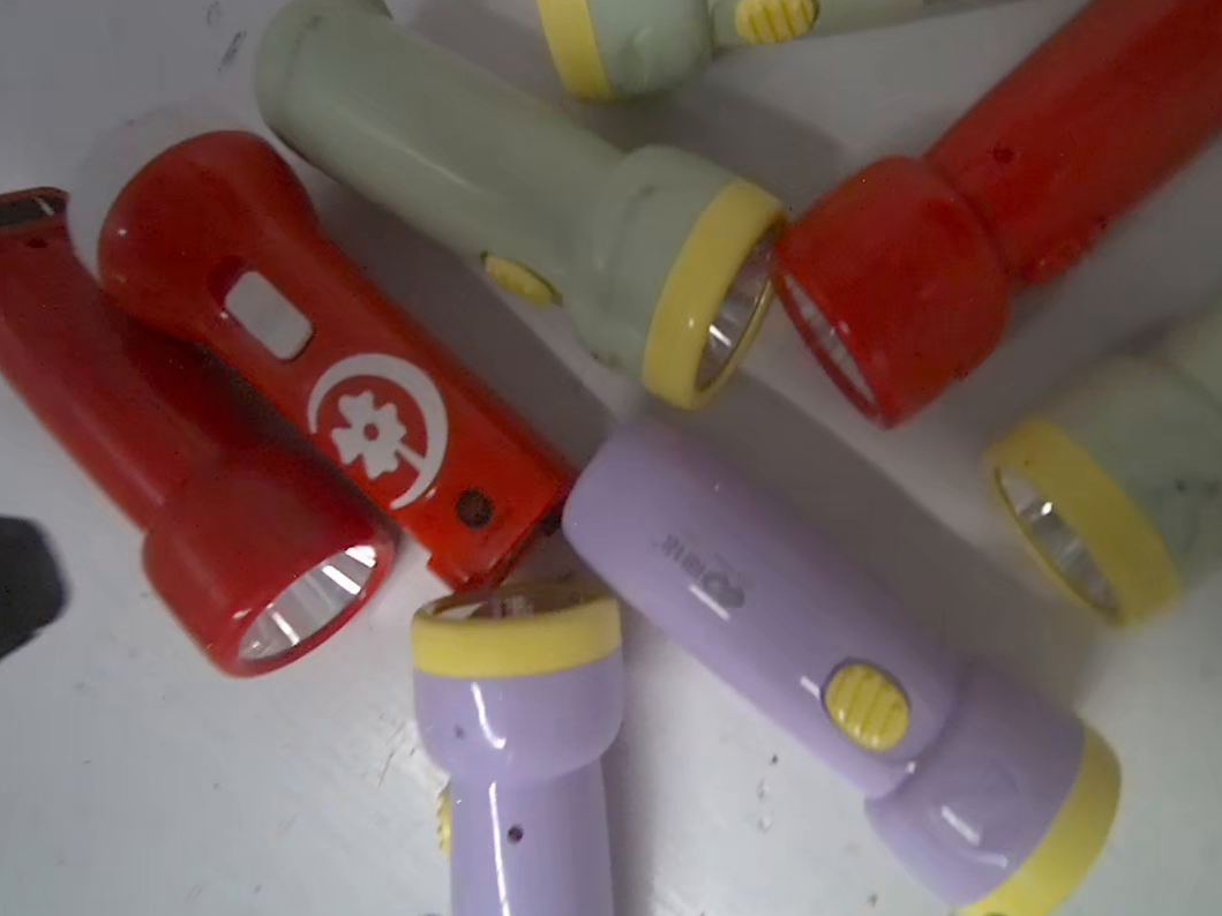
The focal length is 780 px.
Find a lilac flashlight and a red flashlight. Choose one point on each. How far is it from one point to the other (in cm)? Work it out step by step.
Lilac flashlight: at (984, 776), depth ≈ 14.4 cm
Red flashlight: at (907, 262), depth ≈ 14.2 cm
Difference in the image plane ≈ 9.0 cm
Depth difference = 14.4 − 14.2 = 0.2 cm
Straight-line distance = √(difference in the image plane² + depth difference²) = √(9.0² + 0.2²) = 9.0 cm
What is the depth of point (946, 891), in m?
0.149
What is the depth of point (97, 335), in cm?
17.8
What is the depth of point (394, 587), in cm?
20.5
